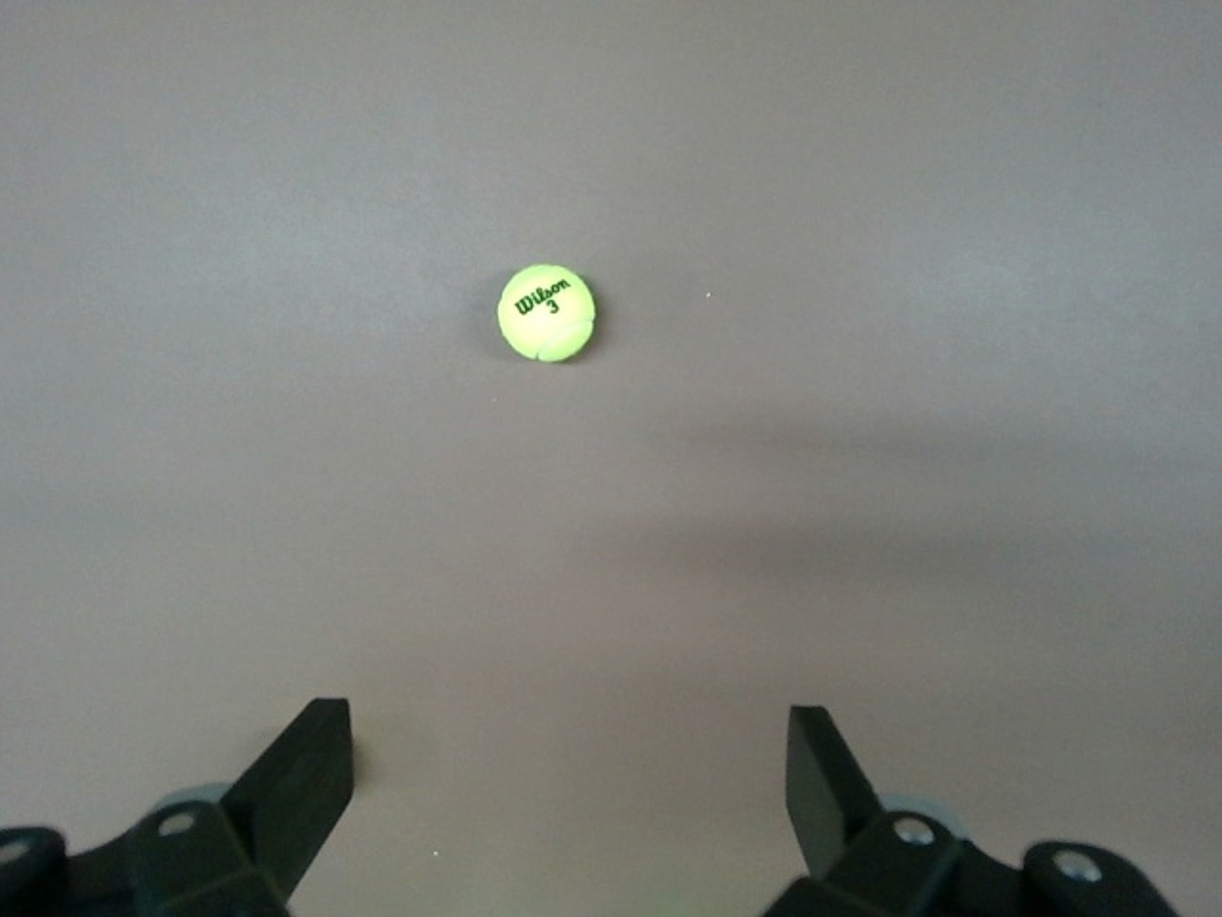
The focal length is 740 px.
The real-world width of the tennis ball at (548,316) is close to 0.070 metres.
